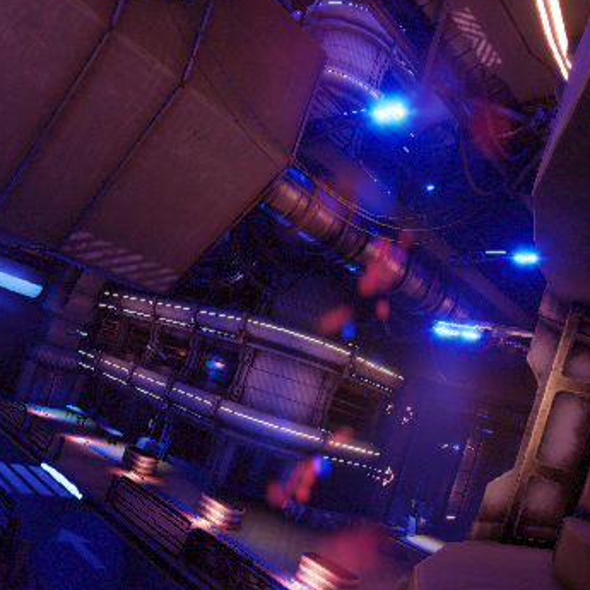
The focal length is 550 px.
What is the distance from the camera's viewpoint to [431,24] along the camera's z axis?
12.4m

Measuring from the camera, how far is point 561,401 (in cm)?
376

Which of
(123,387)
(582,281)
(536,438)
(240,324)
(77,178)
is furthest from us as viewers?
(123,387)

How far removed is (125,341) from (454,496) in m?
25.9

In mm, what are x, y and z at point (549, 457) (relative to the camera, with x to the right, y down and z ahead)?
(1830, 1165, 3657)

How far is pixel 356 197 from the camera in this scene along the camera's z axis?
17.2 meters

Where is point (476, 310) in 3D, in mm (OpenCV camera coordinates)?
(7576, 736, 22443)

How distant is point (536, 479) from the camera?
366cm

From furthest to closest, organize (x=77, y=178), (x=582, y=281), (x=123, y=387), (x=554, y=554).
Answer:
(x=123, y=387), (x=77, y=178), (x=582, y=281), (x=554, y=554)

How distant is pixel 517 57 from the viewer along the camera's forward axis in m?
10.00

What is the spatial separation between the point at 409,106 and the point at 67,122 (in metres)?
35.6

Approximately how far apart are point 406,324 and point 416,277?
3.44m

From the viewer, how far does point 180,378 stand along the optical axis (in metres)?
32.7

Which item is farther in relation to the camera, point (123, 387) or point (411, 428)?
point (123, 387)

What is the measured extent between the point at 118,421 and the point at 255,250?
60.1ft

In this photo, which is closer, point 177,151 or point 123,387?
point 177,151

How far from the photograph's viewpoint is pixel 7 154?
11520 mm

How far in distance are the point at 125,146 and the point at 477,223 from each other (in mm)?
23547

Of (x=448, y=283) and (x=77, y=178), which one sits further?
(x=448, y=283)

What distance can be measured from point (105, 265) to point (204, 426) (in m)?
18.2

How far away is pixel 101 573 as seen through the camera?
14.0 m

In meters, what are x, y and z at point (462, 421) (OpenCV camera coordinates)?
(10.50, 7.97, 32.64)

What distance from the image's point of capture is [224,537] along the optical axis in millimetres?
19668
